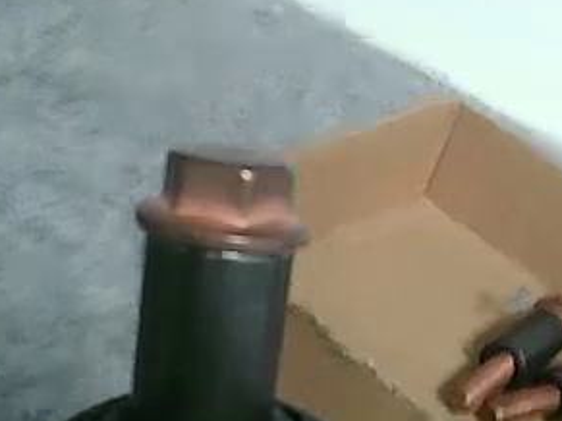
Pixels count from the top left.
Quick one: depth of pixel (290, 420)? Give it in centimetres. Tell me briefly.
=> About 12.1 cm from the camera.
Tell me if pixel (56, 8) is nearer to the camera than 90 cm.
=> Yep
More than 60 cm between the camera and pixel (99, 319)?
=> Nope
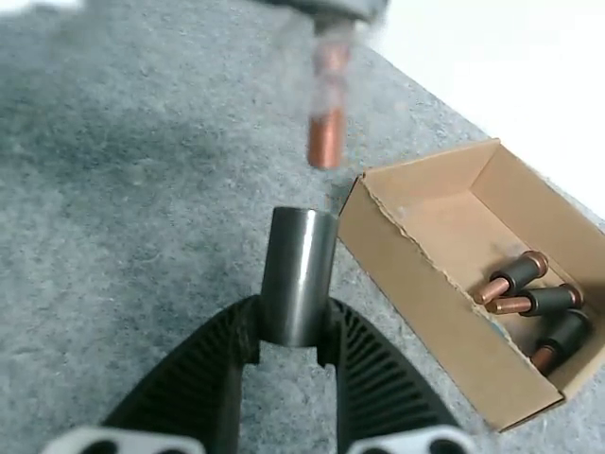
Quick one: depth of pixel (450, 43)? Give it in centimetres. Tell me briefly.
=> About 46.0 cm from the camera.
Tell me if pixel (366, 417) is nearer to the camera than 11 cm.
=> Yep
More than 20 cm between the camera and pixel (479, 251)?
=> Yep
